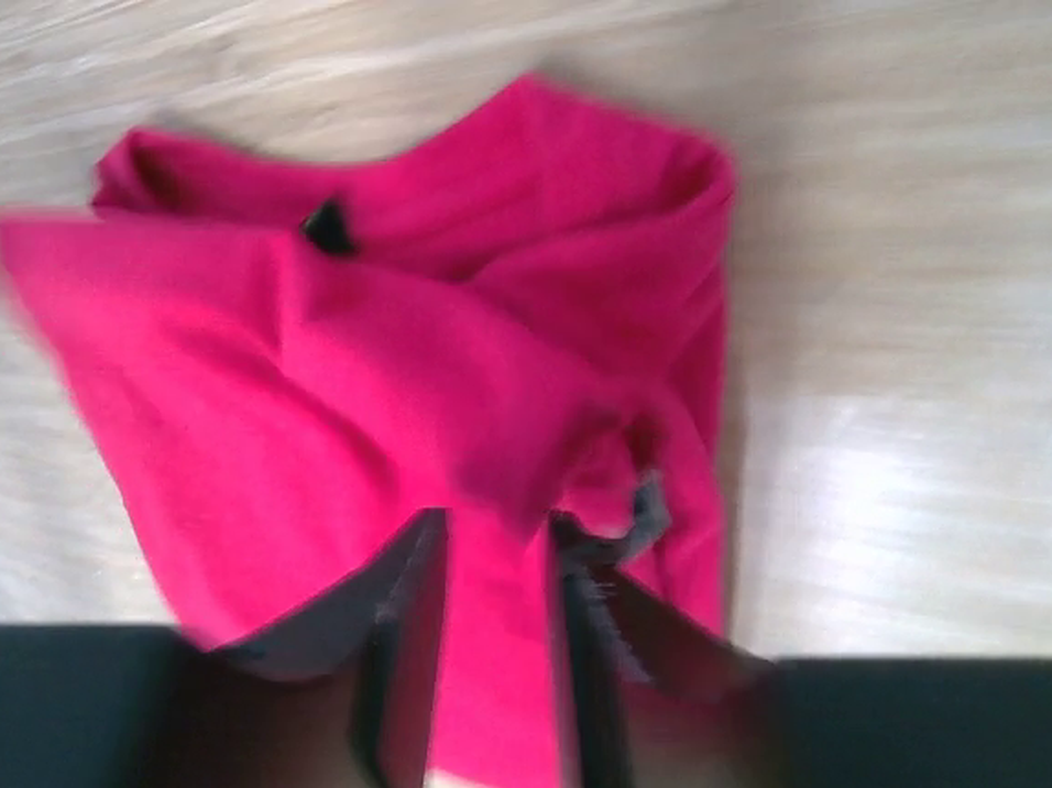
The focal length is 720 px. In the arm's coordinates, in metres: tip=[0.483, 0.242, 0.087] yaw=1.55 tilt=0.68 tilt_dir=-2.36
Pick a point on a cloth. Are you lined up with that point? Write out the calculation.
Cloth: at (510, 352)
Where the gripper would land if it went straight down: (564, 464)
Offset right in the picture ≈ -0.017 m
Offset up in the picture ≈ 0.024 m
Picture right, in the arm's axes = (cos(yaw), sin(yaw)) = (cos(1.55), sin(1.55)) = (0.021, 1.000)
Picture up, in the arm's axes = (-sin(yaw), cos(yaw)) = (-1.000, 0.021)
Move = offset right × picture right + offset up × picture up = -0.017 × (0.021, 1.000) + 0.024 × (-1.000, 0.021) = (-0.024, -0.016) m
New position = tip + move = (0.483, 0.242) + (-0.024, -0.016) = (0.459, 0.226) m
Distance to move = √((-0.024)² + (-0.016)²) = 0.029 m
Lined up (within 0.02 m)? 0.029 ≥ 0.02, so no
